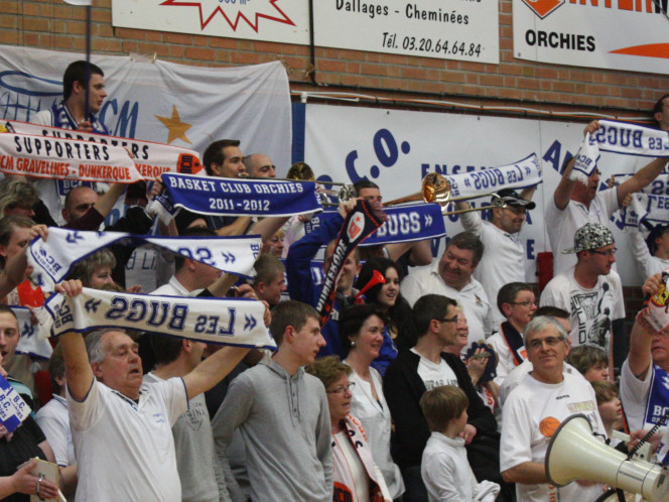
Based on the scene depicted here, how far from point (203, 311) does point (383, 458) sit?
85.0 inches

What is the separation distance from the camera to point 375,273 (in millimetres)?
9650

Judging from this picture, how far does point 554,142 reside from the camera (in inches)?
536

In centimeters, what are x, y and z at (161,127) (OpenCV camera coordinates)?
(-132, -94, 1125)

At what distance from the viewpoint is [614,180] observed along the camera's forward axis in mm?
12719

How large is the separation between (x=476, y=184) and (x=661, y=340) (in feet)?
6.67

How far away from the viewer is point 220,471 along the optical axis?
7399mm

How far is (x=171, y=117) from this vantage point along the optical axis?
11.3 m

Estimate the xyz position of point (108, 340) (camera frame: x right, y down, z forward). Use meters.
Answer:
(-1.07, 0.42, 6.94)

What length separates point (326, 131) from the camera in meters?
12.2

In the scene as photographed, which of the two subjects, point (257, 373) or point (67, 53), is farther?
point (67, 53)

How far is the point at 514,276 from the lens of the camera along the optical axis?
1157 cm

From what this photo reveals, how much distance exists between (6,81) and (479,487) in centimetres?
459

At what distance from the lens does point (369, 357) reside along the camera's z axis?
8795mm

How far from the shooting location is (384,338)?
9.49 m

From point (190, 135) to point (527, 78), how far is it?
3.73 metres

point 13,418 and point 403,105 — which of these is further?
point 403,105

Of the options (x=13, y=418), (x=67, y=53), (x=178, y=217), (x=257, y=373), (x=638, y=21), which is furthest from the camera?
(x=638, y=21)

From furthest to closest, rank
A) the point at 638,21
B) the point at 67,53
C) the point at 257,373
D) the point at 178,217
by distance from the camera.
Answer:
the point at 638,21 → the point at 67,53 → the point at 178,217 → the point at 257,373

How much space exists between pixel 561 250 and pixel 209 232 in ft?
13.9

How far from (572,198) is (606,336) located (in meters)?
1.50

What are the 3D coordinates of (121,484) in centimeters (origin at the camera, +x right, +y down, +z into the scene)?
(-98, 107, 668)

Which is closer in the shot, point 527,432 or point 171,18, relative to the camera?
point 527,432
